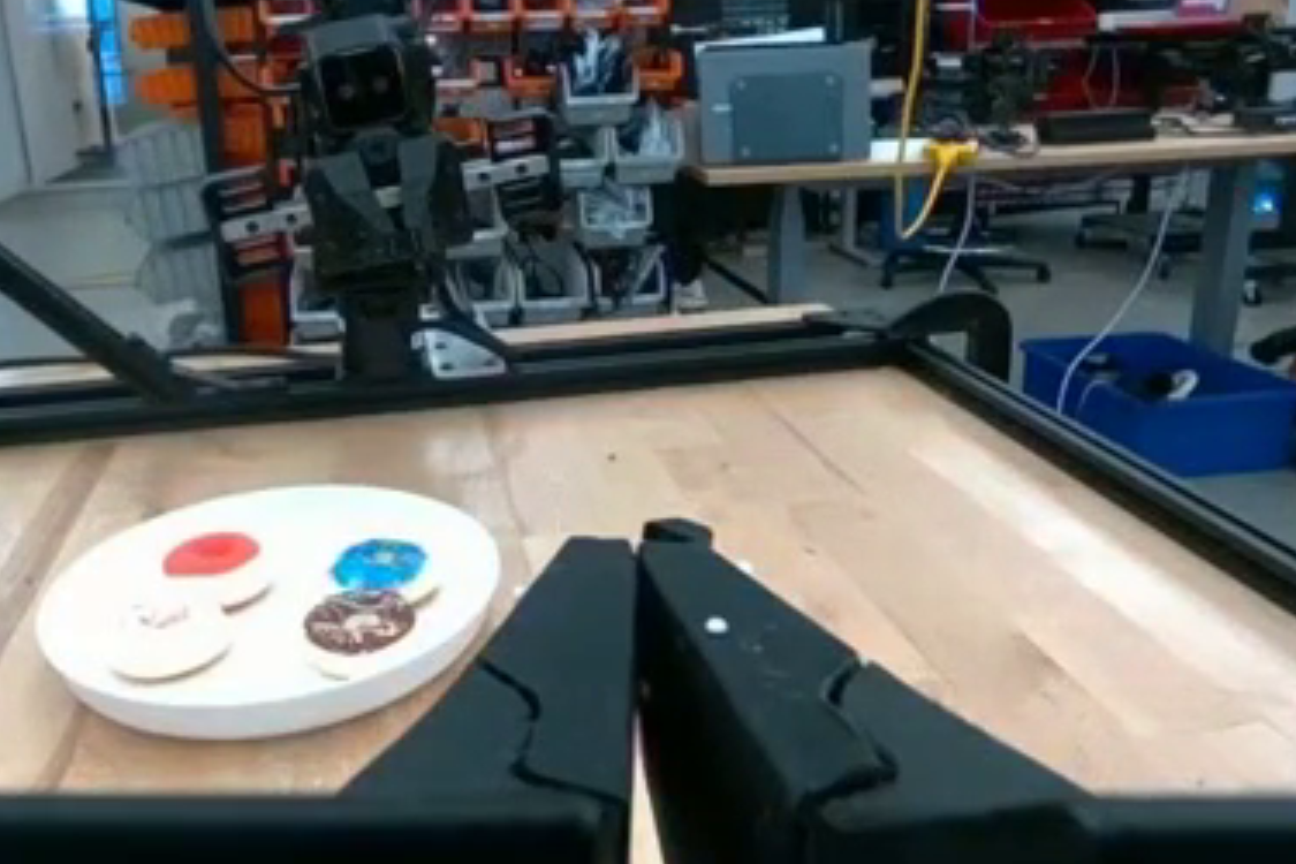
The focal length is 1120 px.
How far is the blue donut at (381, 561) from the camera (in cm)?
50.2
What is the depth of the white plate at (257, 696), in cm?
45.2
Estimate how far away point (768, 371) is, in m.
0.783
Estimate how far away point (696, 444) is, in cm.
66.9
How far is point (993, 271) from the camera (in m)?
3.757
